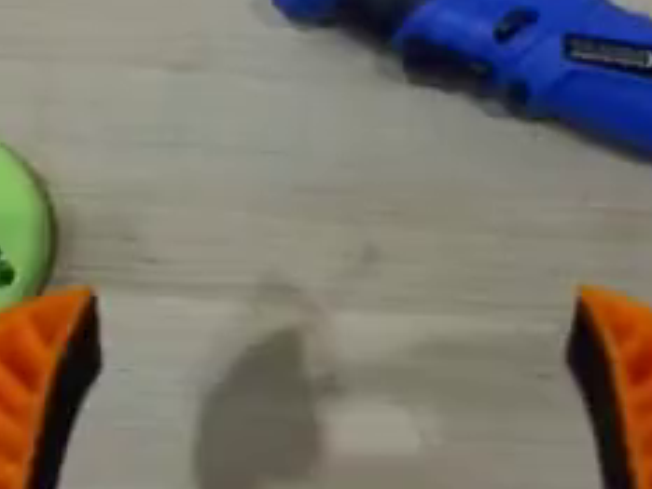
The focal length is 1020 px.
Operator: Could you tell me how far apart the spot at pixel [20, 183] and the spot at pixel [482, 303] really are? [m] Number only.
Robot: 0.182
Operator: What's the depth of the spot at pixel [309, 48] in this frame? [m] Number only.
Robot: 0.413
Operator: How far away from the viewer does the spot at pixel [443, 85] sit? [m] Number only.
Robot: 0.411
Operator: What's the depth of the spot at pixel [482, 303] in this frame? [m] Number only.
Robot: 0.398
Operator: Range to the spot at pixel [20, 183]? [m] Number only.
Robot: 0.383
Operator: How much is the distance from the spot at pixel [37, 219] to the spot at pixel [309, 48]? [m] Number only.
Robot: 0.127
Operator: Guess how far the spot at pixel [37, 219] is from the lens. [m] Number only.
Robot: 0.382
